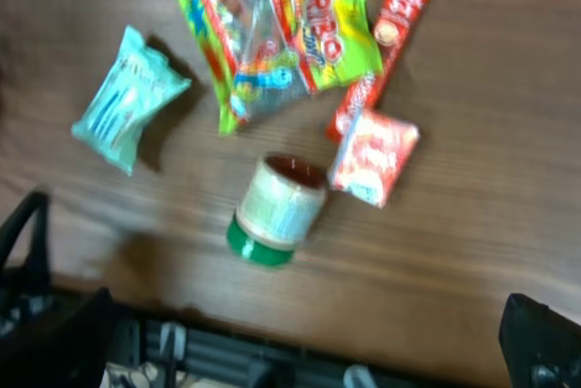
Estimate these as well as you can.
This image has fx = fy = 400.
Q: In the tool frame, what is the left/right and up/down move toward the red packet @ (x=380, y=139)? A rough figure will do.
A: Right: 60 mm / down: 50 mm.
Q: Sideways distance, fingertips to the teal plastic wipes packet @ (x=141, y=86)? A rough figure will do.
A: Left: 155 mm.
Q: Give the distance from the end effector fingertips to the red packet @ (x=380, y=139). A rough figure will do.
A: 254 mm.
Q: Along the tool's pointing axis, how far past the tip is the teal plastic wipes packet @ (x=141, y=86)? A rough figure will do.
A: 294 mm.
